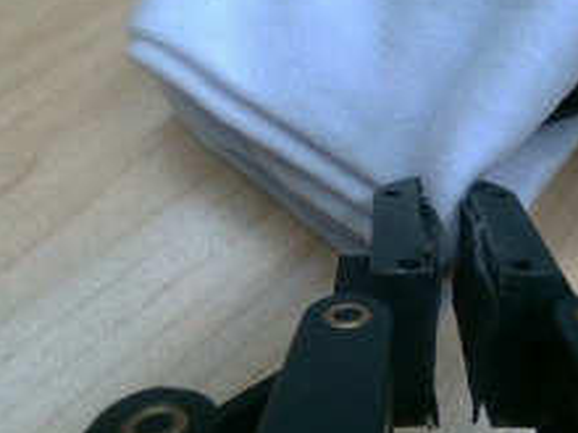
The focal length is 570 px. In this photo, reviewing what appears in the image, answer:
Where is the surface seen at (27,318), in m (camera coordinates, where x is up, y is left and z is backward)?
(-0.020, 0.050, -0.122)

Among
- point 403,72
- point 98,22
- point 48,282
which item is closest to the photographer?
point 403,72

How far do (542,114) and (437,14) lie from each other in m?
0.023

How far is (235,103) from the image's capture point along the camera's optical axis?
98 mm

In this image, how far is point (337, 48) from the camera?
3.68 inches

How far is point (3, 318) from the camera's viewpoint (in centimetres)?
12.2

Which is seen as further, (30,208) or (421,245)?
(30,208)

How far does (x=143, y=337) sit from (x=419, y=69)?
75 millimetres

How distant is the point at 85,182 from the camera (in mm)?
135

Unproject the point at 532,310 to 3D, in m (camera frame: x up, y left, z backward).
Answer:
(-0.012, -0.031, -0.069)

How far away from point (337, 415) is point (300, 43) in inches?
2.47

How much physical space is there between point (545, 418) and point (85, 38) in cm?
13.8

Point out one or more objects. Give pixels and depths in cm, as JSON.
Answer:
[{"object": "cloth", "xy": [419, 24], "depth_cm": 8.8}]

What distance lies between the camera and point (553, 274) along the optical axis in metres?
0.068

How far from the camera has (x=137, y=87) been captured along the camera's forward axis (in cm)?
14.6

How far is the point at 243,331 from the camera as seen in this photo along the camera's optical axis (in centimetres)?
12.1

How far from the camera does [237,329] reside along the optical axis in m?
0.121

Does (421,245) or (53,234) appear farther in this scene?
(53,234)
